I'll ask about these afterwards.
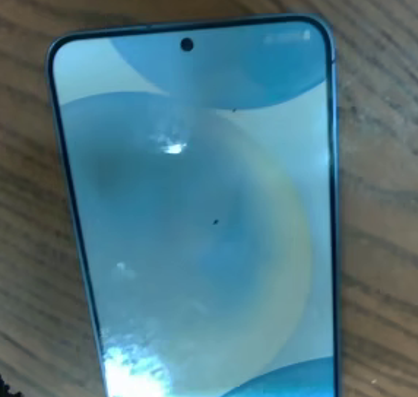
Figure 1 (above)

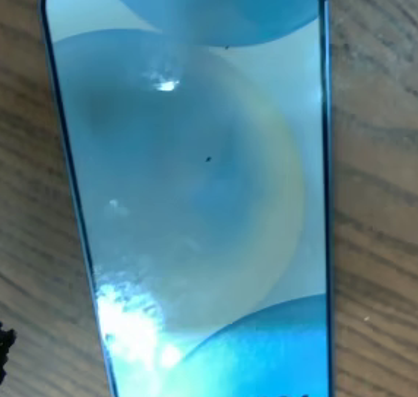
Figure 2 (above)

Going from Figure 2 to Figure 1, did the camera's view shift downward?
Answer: no
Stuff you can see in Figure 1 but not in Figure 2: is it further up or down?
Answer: up
